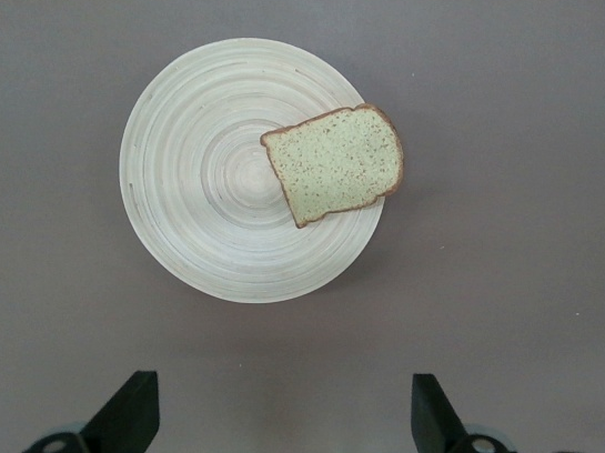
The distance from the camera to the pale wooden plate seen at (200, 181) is 0.51 metres.
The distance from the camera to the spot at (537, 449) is 0.62 metres.
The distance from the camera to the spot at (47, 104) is 0.50 metres.
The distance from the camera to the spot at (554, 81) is 0.48 metres.
